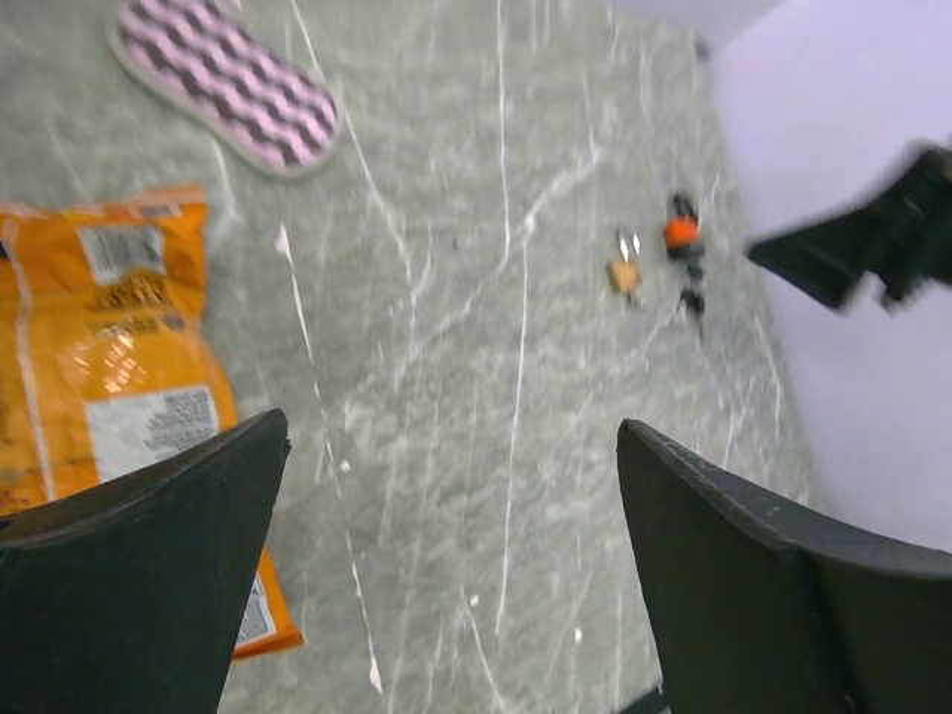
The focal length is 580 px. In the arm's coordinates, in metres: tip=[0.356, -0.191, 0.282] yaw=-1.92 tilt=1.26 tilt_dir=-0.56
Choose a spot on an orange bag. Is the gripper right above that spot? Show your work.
Orange bag: at (121, 342)
Going straight down, the gripper lands at: (237, 496)
Offset right in the image ≈ -0.078 m
Offset up in the image ≈ 0.072 m
Image right, in the arm's axes = (cos(yaw), sin(yaw)) = (cos(-1.92), sin(-1.92)) = (-0.342, -0.940)
Image up, in the arm's axes = (-sin(yaw), cos(yaw)) = (0.940, -0.342)
Move = offset right * image right + offset up * image up = -0.078 * (-0.342, -0.940) + 0.072 * (0.940, -0.342) = (0.094, 0.049) m
Target = tip + move = (0.356, -0.191) + (0.094, 0.049) = (0.450, -0.142) m
Distance to move = sqrt(0.094^2 + 0.049^2) = 0.106 m
Lined up (within 0.02 m)? 0.106 >= 0.02, so no
